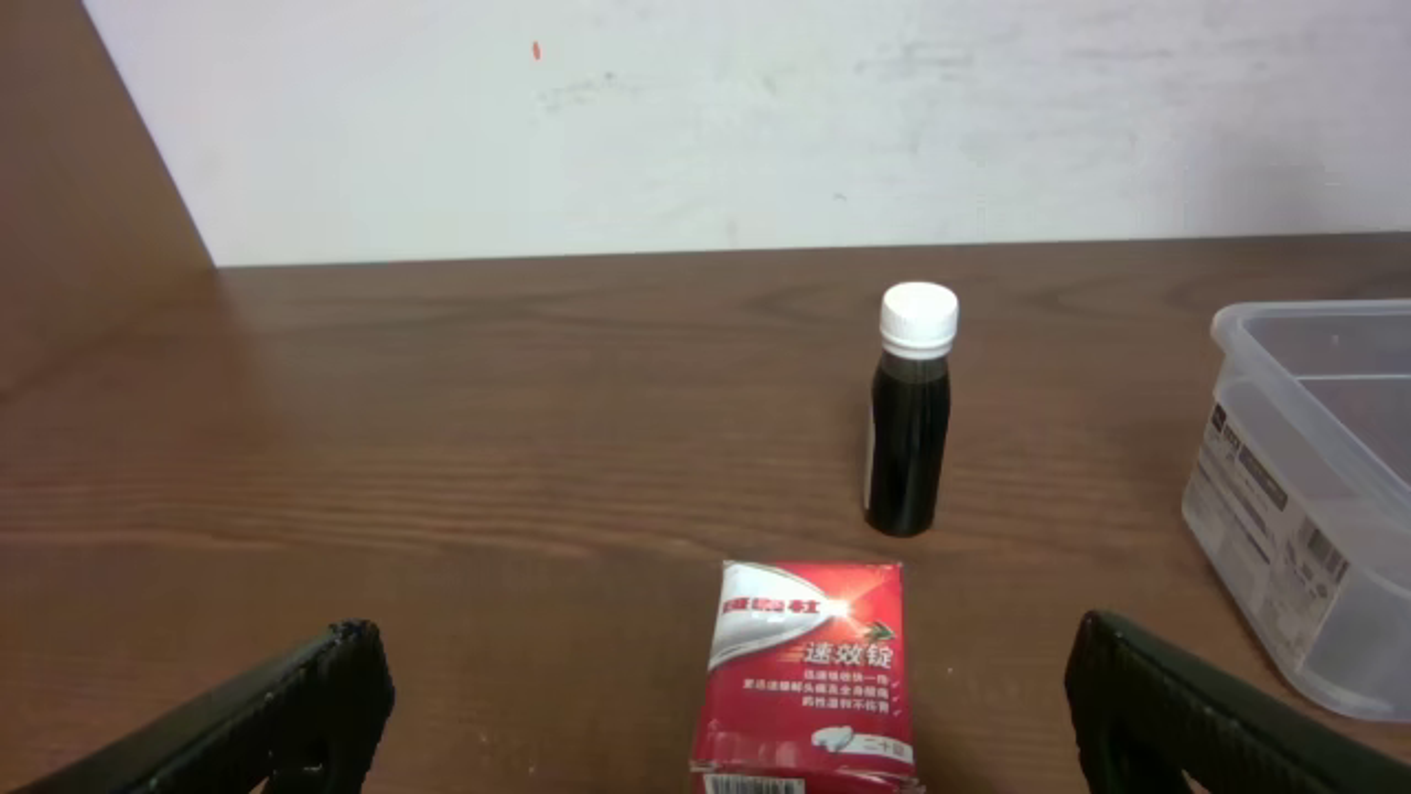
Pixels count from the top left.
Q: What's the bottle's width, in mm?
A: about 31 millimetres
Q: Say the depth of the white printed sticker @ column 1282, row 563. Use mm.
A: about 242 millimetres
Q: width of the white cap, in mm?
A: about 29 millimetres
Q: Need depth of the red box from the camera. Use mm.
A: about 197 millimetres
